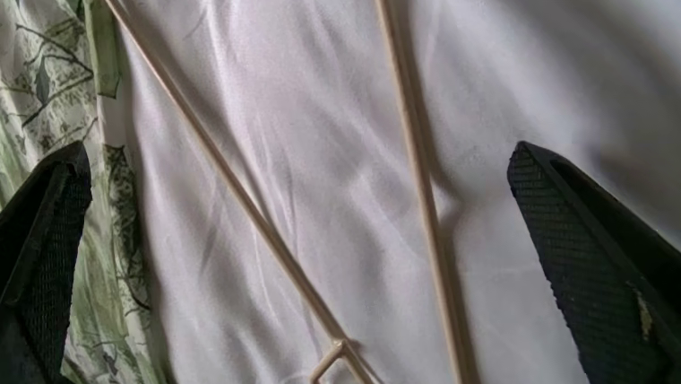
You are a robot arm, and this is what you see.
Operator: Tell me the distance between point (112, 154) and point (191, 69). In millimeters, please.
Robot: Around 61 millimeters
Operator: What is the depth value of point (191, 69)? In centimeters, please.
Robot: Around 19.9 centimeters
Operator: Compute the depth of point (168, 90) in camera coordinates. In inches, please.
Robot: Around 8.1 inches
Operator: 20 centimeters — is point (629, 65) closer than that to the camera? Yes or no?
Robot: Yes
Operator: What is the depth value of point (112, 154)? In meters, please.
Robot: Around 0.232 meters
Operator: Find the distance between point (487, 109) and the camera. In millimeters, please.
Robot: Around 143 millimeters
